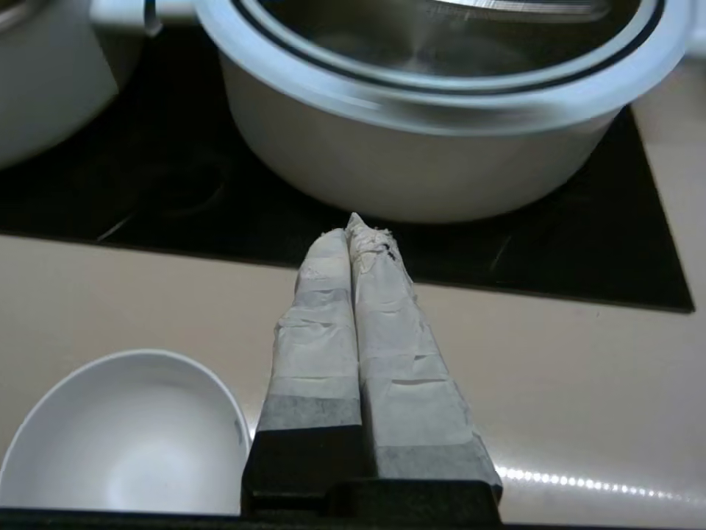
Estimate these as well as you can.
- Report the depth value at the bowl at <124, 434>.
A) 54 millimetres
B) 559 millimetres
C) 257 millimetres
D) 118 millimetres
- C
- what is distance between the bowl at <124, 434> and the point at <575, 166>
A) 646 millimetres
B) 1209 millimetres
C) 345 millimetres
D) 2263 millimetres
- C
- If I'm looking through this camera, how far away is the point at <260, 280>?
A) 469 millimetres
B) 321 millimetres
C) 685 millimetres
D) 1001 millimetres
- B
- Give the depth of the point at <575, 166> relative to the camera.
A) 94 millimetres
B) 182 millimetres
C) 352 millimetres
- C
